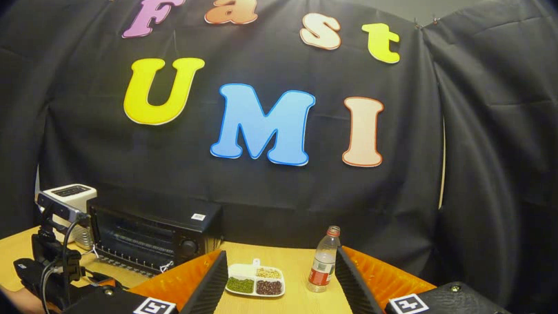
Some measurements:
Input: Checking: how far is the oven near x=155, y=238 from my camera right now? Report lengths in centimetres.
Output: roughly 48.4 centimetres
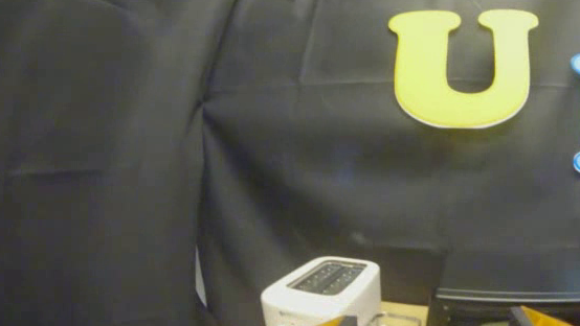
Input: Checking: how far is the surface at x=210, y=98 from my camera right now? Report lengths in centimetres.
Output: roughly 92.9 centimetres
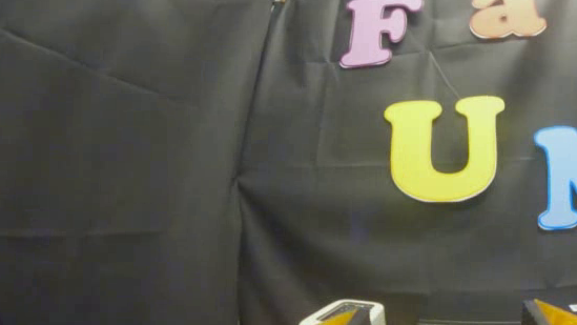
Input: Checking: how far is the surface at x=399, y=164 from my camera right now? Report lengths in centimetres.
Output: roughly 92.5 centimetres
